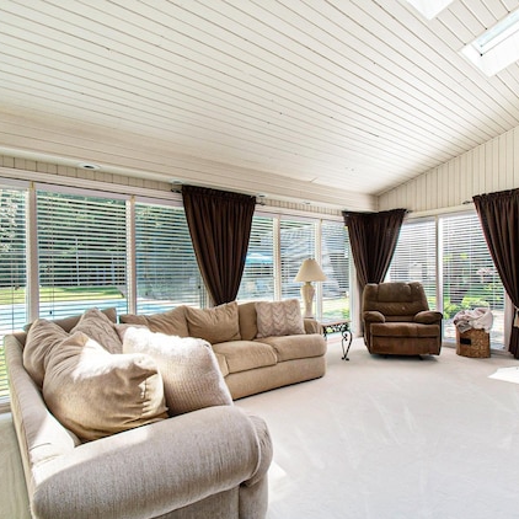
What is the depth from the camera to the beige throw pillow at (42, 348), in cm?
198.2
